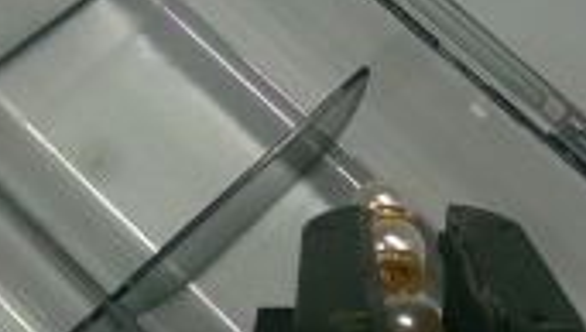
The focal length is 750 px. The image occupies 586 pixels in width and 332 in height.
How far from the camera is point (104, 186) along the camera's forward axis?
5.75 inches

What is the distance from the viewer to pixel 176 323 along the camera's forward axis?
5.35 inches

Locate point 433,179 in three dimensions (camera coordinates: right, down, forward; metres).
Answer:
(0.028, 0.003, 0.149)

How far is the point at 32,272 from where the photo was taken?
0.457 feet

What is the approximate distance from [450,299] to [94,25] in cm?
10.1

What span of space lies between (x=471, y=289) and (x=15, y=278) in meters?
0.09

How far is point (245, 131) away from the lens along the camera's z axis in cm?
15.2

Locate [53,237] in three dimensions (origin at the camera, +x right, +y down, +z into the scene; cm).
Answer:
(-4.5, 1.4, 14.1)

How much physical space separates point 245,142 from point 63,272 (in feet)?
0.14

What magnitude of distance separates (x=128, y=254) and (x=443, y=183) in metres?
0.06

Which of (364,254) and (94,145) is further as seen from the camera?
(94,145)

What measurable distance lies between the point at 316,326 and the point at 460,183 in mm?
84

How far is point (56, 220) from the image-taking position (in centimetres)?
14.3

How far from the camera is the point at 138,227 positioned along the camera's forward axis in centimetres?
14.3

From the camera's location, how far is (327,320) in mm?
74

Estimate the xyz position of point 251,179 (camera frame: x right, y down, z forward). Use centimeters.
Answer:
(-0.7, 0.3, 14.0)

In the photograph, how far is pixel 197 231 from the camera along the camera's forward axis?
0.442 ft

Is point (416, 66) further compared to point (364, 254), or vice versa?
point (416, 66)

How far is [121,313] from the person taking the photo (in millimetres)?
133

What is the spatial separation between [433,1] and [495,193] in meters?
0.05
